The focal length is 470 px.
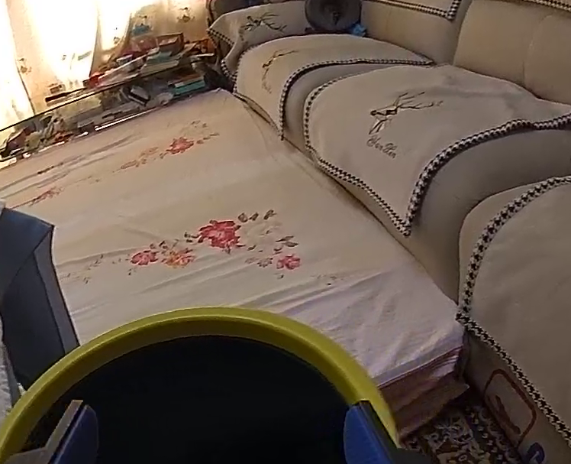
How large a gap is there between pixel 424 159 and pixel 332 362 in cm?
70.5

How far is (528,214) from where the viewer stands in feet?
2.195

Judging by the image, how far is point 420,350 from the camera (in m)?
0.820

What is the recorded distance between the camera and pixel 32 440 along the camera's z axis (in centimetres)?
23.8

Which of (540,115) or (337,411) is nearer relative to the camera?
(337,411)

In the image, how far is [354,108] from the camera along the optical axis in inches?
44.44

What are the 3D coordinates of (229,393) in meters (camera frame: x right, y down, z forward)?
(-0.037, 0.108, 0.302)

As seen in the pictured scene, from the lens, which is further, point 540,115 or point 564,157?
point 540,115

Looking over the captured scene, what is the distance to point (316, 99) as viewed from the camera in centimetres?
128.6

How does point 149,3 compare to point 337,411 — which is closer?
point 337,411

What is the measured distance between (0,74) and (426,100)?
2.381 metres

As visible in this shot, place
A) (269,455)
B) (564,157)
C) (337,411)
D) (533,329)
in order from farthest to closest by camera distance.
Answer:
(564,157), (533,329), (269,455), (337,411)

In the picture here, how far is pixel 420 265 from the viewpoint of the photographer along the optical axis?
39.68 inches

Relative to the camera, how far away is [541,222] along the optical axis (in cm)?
64.8

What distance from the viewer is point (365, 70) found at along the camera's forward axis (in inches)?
54.02

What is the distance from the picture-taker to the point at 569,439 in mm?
531

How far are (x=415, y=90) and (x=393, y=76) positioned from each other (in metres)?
0.128

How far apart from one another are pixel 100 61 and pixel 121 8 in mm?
344

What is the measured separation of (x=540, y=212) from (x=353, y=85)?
2.238 ft

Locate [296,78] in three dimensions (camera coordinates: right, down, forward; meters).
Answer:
(0.044, -0.489, 1.445)

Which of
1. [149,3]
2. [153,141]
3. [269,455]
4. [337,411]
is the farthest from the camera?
[149,3]

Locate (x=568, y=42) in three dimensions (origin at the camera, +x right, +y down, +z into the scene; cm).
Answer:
(73.8, -50.4, 98.1)

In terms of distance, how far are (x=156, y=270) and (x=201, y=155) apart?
66.5 cm
